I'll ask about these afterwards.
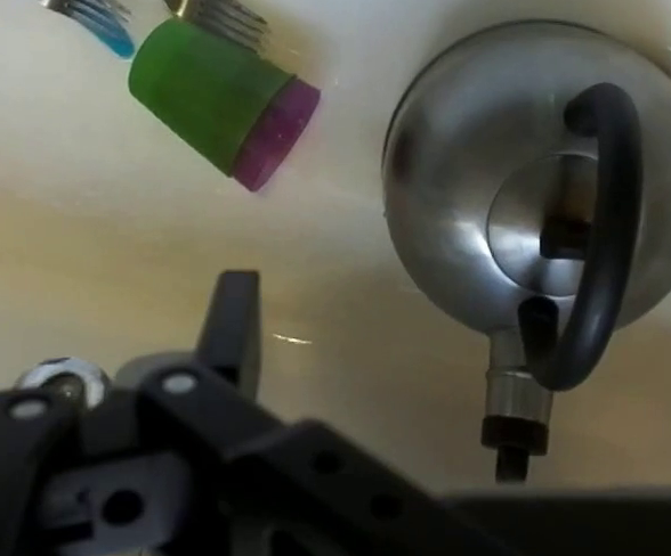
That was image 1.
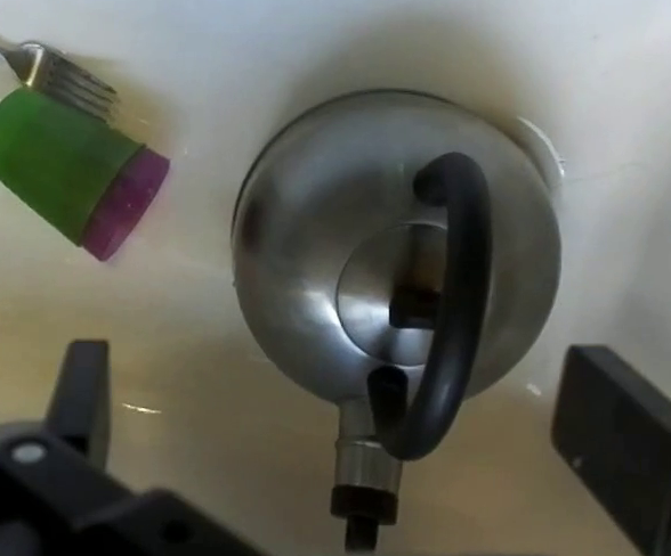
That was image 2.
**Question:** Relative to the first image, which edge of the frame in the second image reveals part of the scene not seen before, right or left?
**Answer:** right

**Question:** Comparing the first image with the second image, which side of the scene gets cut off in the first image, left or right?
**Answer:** right

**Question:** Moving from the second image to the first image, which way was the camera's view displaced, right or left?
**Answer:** left

